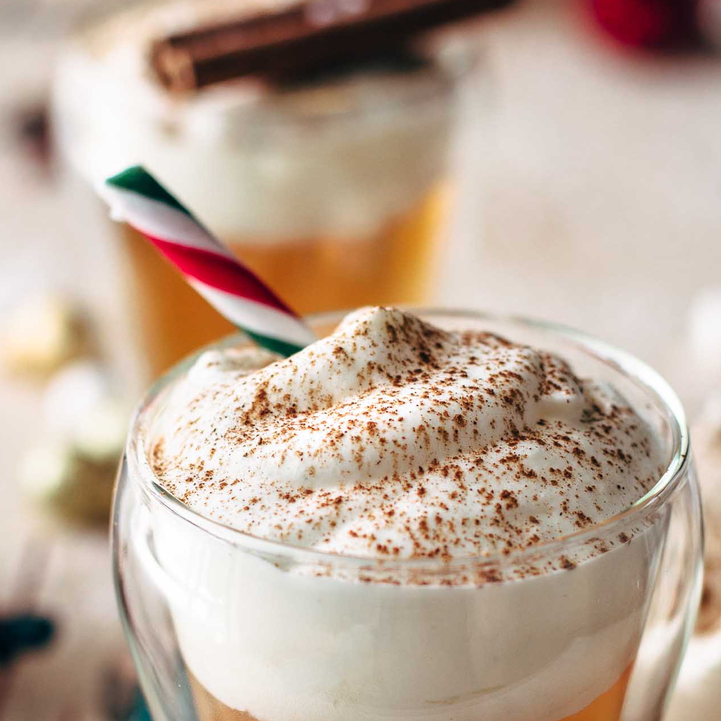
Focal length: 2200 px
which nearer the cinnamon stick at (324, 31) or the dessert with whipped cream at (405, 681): the dessert with whipped cream
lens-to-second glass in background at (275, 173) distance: 45.3 cm
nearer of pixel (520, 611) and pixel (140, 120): pixel (520, 611)
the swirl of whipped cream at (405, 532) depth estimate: 28.4 cm
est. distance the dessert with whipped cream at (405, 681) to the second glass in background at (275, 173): 19.2 cm
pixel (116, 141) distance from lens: 46.8 cm
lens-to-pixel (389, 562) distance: 28.0 cm
